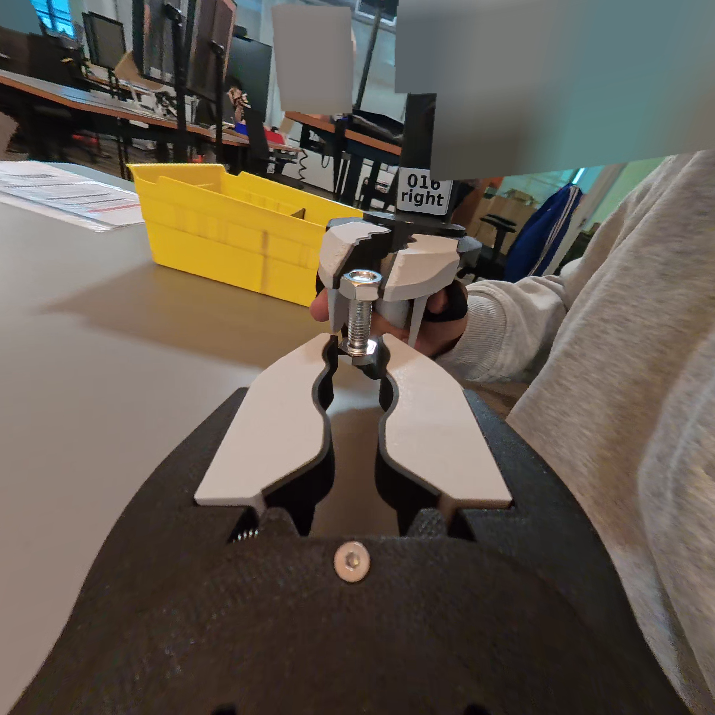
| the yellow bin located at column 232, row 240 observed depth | 337 millimeters. |
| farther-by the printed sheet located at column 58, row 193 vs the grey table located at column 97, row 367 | 251 millimeters. |
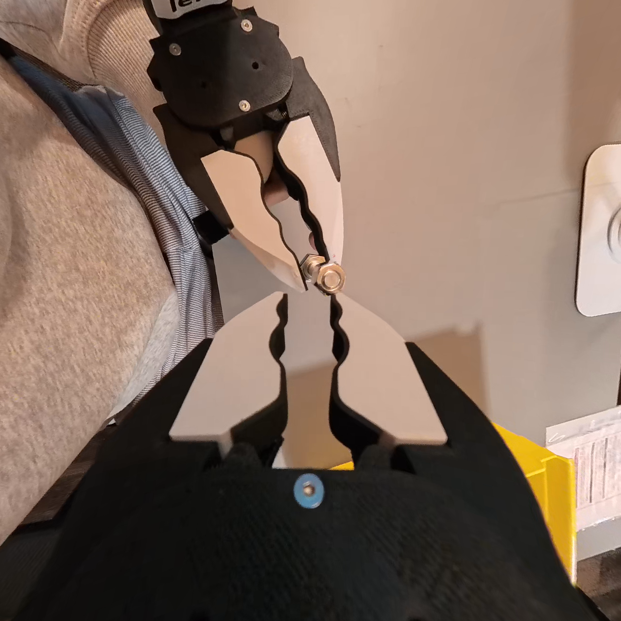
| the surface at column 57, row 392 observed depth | 186 millimeters. |
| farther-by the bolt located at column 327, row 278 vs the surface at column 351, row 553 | 100 millimeters. |
